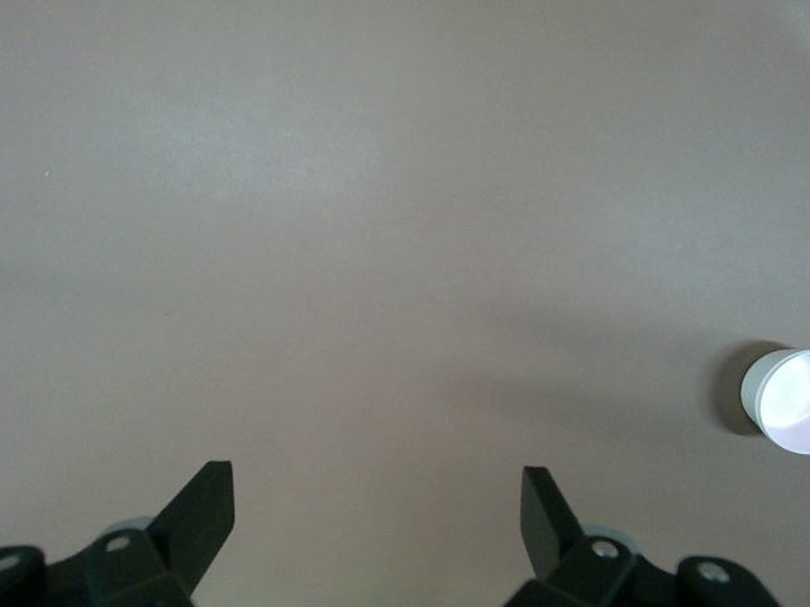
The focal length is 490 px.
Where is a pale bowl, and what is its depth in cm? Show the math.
Position in the image: (782, 398)
Edges: (774, 352), (774, 441)
Size in pixels = 441 - 352 = 89 px
Real size ≈ 10.0 cm
Depth = focal length · real size / size in pixels = 490 · 10.0 / 89 = 55.1 cm
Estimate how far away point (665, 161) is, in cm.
54.7
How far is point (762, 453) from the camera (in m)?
0.596
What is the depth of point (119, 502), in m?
0.628
